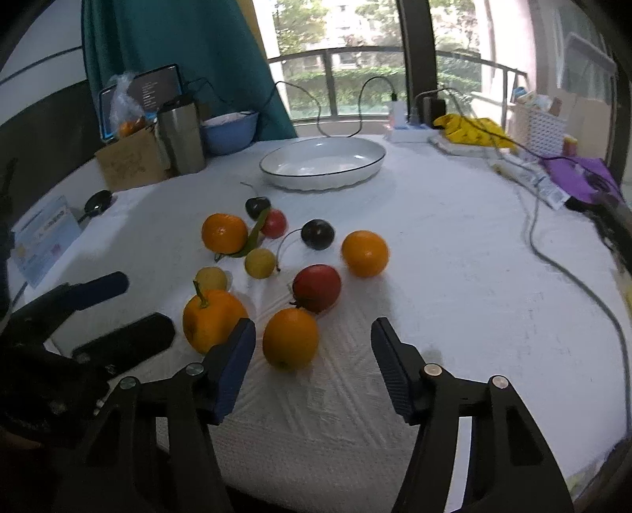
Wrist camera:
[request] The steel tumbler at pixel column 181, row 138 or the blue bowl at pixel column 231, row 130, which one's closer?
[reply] The steel tumbler.
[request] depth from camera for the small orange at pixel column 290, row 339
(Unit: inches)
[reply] 4.7 in.
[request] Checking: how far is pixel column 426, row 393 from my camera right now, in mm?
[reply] 64 mm.
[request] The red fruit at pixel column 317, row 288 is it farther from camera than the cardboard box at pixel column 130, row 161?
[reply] No.
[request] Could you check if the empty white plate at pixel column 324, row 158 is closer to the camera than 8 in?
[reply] No.
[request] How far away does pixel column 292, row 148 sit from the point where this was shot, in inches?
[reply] 14.7 in.
